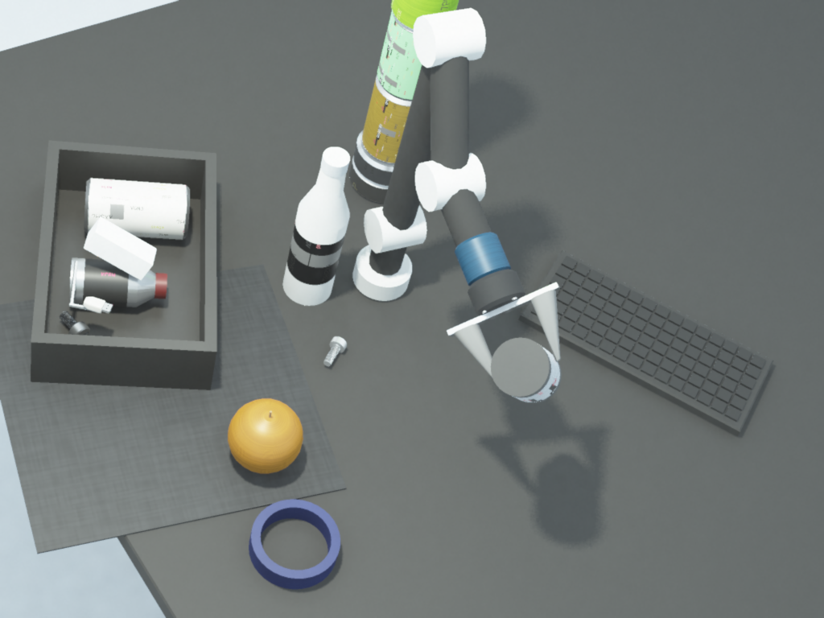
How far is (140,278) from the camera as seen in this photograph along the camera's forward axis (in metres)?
1.781

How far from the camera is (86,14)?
316.4 cm

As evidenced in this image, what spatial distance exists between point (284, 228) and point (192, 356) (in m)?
0.286

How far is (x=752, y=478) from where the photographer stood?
1.857 m

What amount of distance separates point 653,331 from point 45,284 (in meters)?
0.741

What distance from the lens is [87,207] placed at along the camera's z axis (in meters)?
1.836

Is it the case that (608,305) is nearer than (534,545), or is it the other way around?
(534,545)

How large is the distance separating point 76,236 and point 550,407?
0.605 meters

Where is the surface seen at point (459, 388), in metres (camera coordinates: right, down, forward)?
(0.056, 0.094, 1.855)

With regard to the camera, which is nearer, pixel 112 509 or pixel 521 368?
pixel 521 368

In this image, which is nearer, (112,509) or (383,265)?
(112,509)

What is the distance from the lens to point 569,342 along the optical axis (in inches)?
75.53

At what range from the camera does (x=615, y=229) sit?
81.32 inches

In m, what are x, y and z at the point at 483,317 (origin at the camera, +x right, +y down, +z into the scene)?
(0.074, 0.009, 1.627)

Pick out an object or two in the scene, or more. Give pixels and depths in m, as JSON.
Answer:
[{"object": "hex key", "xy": [73, 288], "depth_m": 1.760}, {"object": "bolt", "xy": [335, 348], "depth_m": 1.839}]

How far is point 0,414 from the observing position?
100.53 inches

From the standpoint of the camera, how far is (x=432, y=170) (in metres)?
1.632

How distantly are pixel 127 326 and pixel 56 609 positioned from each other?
734 millimetres
